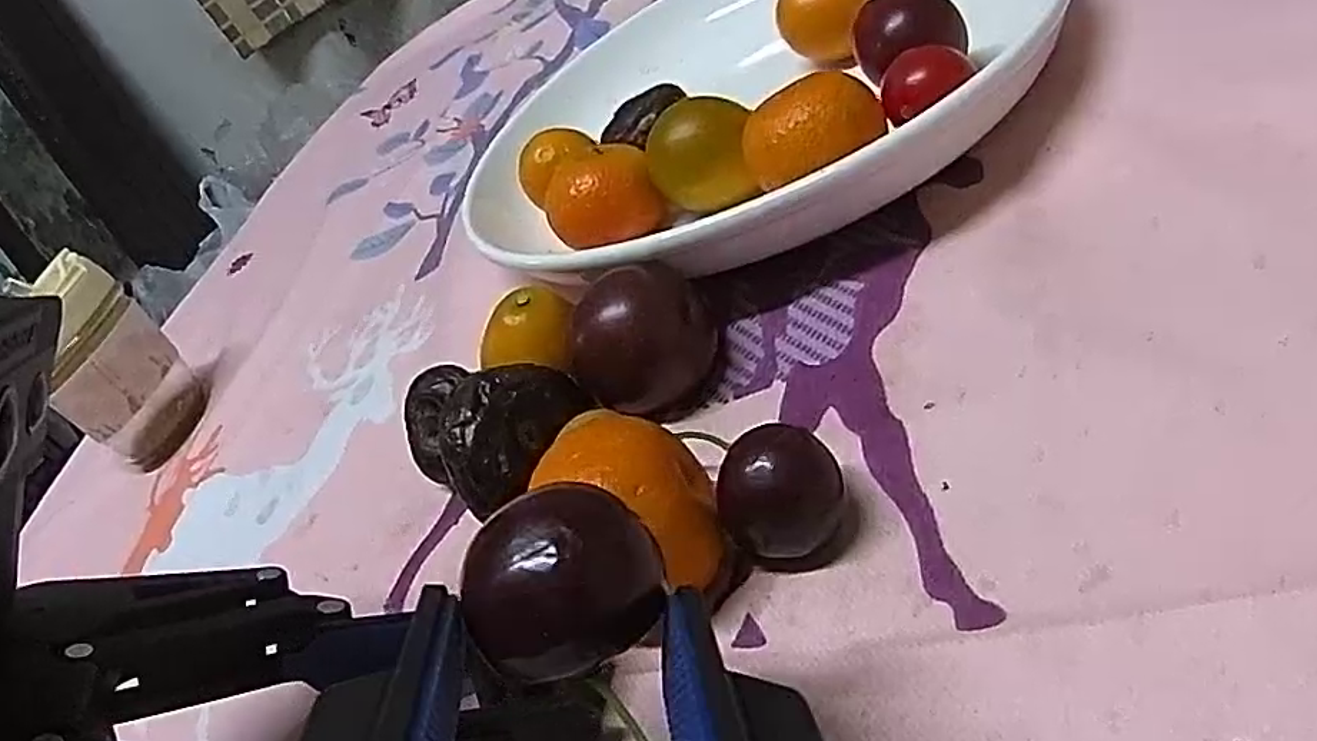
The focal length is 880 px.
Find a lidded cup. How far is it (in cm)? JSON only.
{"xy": [116, 376], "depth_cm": 44.9}
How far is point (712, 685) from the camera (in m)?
0.094
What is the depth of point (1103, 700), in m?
0.118
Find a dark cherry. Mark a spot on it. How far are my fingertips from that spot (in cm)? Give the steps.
Where the fingertips would meet: at (570, 634), depth: about 12.9 cm
Dark cherry: at (559, 584), depth: about 11.5 cm
Ahead = object depth - fingertip depth = 11.5 - 12.9 = -1.4 cm
Right of the fingertips: about -0.2 cm
Down from the fingertips: about -1.1 cm
Total distance = sqrt(ahead^2 + right^2 + down^2) = sqrt((-1.4)^2 + (-0.2)^2 + (-1.1)^2) = 1.8 cm
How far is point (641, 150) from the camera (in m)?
0.298
